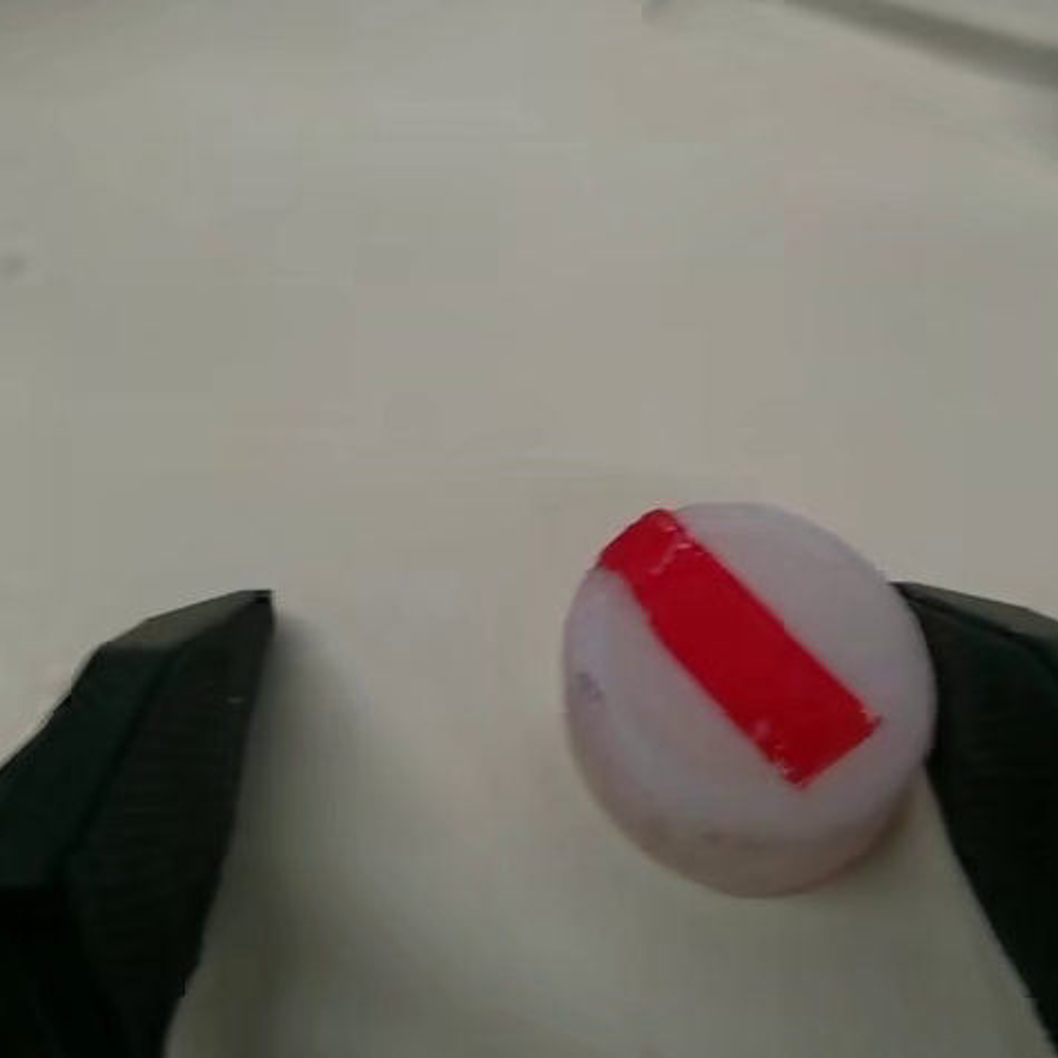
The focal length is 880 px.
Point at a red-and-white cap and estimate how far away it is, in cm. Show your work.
Pixel: (749, 691)
Edge pixels: (603, 552), (881, 831)
Span in pixels = √((881 − 603)² + (831 − 552)²) = 394 px
True span ≈ 3.5 cm
Depth = focal length × true span / span in pixels = 880 × 3.5 / 394 = 7.8 cm
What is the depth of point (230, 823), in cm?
8.3
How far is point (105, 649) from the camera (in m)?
0.073
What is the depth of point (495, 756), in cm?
9.5
